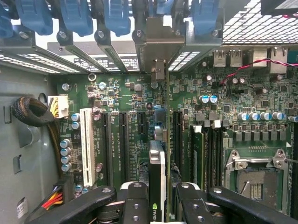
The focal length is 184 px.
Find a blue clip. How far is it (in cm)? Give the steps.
Pixel: (116, 16)
Opposite edges: (105, 19), (128, 16)
Apparent span = sqrt((128 - 105)^2 + (19 - 16)^2) = 23 px
Physical span: about 1.1 cm
Distance = focal length * physical span / apparent span = 184 * 1.1 / 23 = 8.8 cm
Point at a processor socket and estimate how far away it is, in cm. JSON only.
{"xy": [253, 179], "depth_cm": 21.7}
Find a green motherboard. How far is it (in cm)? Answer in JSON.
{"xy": [116, 94], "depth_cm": 20.8}
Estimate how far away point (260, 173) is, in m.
0.216
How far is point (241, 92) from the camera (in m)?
0.198
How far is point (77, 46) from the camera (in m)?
0.104
